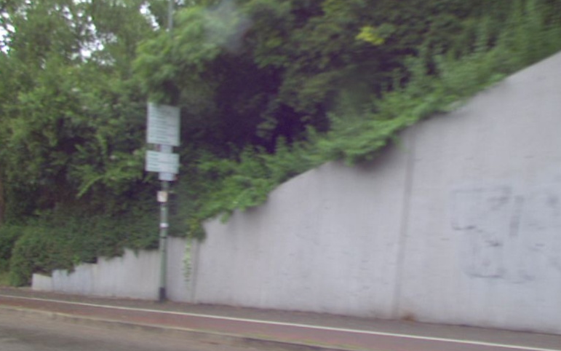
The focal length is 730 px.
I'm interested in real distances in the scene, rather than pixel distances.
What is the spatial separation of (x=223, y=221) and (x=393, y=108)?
156 inches

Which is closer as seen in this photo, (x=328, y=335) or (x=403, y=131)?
(x=328, y=335)

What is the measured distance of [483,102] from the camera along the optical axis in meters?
10.8

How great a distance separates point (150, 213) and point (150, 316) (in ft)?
10.3

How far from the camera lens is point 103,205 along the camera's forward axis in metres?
16.9

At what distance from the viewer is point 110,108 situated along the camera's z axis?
54.1 feet

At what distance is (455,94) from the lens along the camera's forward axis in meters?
11.8

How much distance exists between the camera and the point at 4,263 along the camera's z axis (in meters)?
22.7

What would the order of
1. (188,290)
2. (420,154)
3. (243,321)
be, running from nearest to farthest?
1. (420,154)
2. (243,321)
3. (188,290)

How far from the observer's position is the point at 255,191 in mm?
14273

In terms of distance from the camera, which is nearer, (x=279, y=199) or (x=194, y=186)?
(x=279, y=199)

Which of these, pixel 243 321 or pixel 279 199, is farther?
pixel 279 199

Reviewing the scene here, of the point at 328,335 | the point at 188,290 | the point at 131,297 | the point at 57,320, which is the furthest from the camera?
the point at 131,297

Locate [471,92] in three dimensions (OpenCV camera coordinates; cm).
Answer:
(287, -121, 1096)

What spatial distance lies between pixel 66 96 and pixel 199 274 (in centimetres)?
523

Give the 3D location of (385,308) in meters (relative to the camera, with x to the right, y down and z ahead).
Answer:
(1.68, 2.05, 11.41)

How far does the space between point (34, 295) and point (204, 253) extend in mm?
6683

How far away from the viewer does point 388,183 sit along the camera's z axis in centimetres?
1177

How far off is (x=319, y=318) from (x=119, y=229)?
20.6ft

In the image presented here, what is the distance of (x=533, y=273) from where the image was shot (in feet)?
32.2

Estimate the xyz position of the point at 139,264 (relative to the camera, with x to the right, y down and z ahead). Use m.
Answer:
(-3.13, 1.94, 16.10)

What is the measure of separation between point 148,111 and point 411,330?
8216 mm

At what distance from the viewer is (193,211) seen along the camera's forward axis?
1522 centimetres
